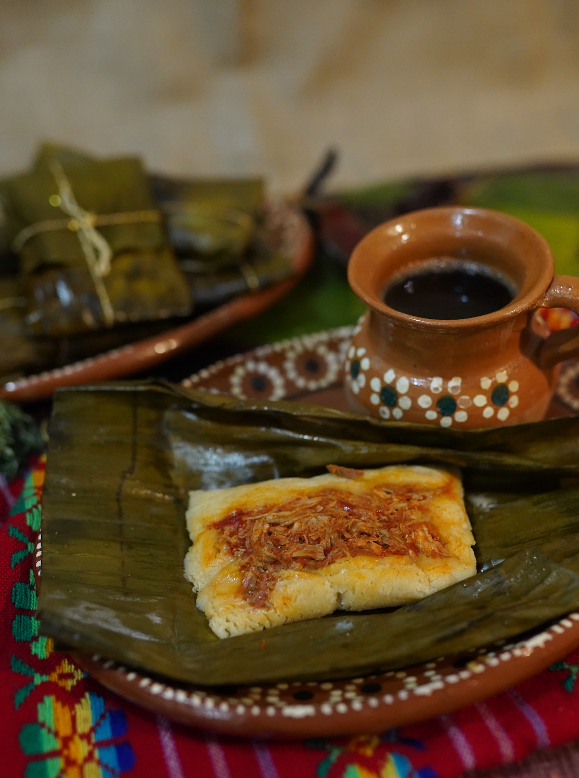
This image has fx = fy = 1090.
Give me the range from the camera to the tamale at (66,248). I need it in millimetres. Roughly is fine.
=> I'd estimate 591 mm.
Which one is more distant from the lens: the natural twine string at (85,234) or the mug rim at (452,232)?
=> The natural twine string, I'd say.
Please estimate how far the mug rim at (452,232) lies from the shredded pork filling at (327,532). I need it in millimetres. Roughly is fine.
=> roughly 148 mm
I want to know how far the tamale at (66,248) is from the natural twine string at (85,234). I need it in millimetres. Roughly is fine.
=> Roughly 14 mm.
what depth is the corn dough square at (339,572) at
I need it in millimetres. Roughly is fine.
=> 431 mm from the camera.
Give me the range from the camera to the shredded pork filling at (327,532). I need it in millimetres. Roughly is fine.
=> I'd say 440 mm.
